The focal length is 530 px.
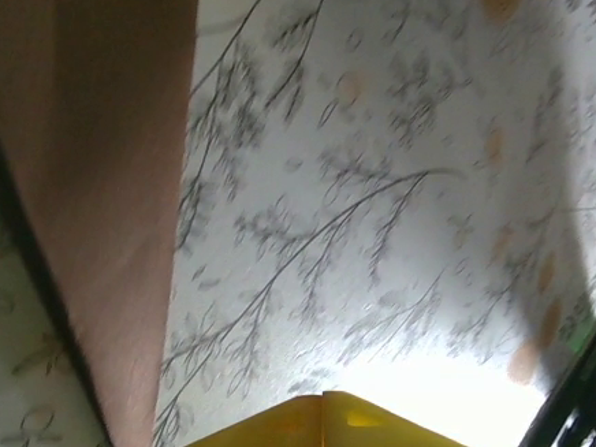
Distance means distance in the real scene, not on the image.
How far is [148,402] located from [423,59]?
0.426 feet

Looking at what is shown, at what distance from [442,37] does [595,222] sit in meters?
0.22

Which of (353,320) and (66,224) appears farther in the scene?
(353,320)

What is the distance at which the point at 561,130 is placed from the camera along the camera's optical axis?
26.5 centimetres

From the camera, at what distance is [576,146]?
11.14 inches

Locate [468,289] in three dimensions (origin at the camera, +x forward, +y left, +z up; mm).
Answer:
(223, -72, -28)

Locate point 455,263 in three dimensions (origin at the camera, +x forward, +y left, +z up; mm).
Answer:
(211, -63, -16)

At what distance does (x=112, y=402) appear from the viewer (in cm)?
11.4

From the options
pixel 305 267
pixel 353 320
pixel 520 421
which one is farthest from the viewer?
pixel 520 421

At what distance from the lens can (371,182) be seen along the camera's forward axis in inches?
6.44

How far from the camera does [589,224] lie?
32.5 centimetres

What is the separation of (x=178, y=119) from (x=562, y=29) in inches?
8.28

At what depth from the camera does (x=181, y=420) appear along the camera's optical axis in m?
0.13

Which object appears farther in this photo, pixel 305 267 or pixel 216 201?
pixel 305 267

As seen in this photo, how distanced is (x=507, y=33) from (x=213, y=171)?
0.485 ft

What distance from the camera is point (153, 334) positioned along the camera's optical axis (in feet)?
0.39

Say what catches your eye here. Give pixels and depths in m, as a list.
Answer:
- paper (75, 103): 0.098 m

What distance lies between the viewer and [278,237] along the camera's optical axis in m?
0.14
